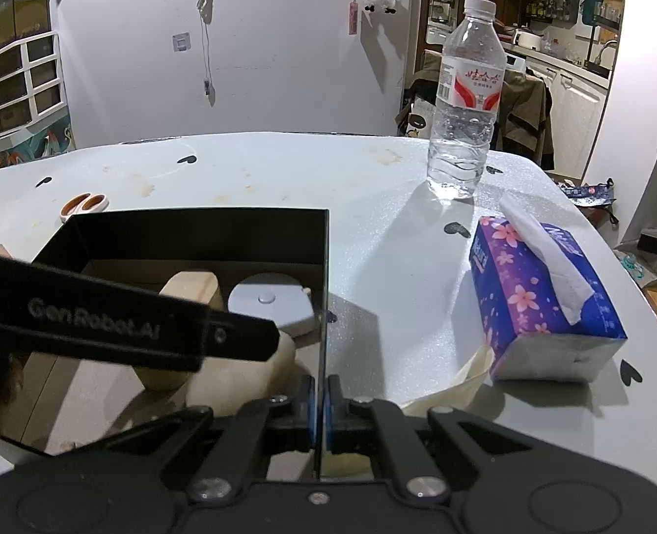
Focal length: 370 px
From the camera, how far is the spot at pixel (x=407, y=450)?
around 6.4 cm

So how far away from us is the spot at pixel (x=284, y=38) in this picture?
around 89.8 cm

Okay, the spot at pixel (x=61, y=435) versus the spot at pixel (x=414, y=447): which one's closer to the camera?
the spot at pixel (x=414, y=447)

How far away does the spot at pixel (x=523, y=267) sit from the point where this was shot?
around 21.4 cm

